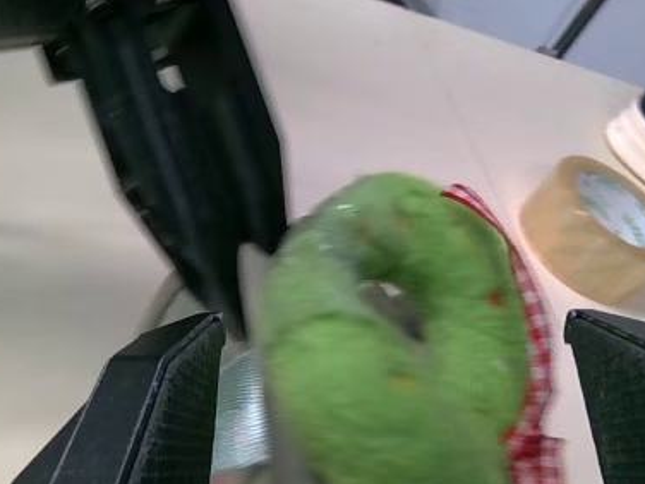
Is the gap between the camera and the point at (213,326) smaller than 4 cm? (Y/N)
N
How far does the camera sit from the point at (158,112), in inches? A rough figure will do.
6
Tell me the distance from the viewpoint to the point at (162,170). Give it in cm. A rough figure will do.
14
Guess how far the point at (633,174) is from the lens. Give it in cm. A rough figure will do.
60
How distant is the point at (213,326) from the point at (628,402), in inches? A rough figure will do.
2
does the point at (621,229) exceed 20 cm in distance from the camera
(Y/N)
Y
